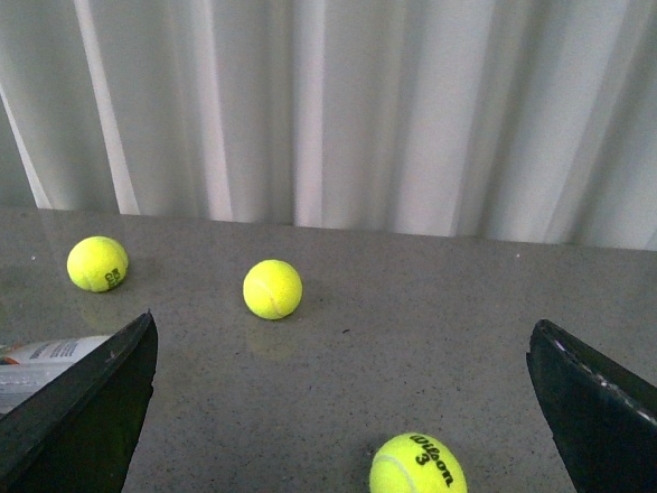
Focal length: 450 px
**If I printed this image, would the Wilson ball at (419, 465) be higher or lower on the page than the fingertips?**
lower

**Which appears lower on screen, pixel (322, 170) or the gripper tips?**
the gripper tips

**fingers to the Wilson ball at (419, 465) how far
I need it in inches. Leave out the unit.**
10.3

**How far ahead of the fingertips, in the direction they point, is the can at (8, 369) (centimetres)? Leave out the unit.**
18.5

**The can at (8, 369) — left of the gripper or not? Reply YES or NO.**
YES

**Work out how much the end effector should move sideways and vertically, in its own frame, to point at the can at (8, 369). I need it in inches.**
9.9 to the left, 8.5 down

